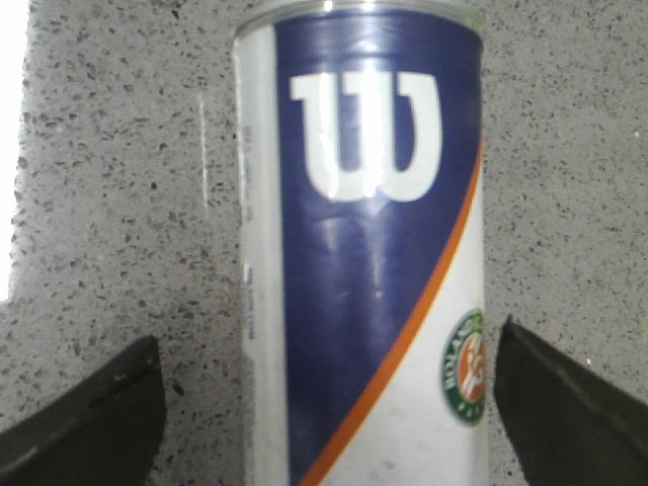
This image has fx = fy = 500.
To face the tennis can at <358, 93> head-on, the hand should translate 0.004 metres right and 0.063 metres up.
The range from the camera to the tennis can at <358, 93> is 0.085 metres.
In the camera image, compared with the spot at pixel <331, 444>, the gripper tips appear higher.
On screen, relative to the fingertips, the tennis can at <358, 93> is higher.
